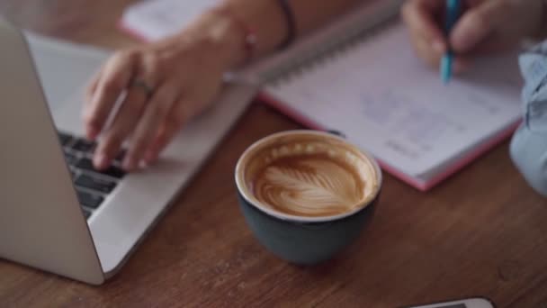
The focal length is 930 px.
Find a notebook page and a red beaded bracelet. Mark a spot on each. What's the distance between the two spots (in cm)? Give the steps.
Notebook page: pixel (405, 101), depth: about 75.5 cm
Red beaded bracelet: pixel (245, 29), depth: about 80.7 cm
Offset in the image plane: about 14.8 cm
Depth offset = 80.7 - 75.5 = 5.2 cm
Straight-line distance = sqrt(offset in the image plane^2 + depth offset^2) = sqrt(14.8^2 + 5.2^2) = 15.7 cm
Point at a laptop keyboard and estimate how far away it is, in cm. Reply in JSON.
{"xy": [88, 175], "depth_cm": 69.0}
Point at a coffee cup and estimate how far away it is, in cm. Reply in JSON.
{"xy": [307, 194], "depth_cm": 60.2}
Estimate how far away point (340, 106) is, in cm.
75.0
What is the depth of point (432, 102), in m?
0.752
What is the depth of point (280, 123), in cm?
74.4
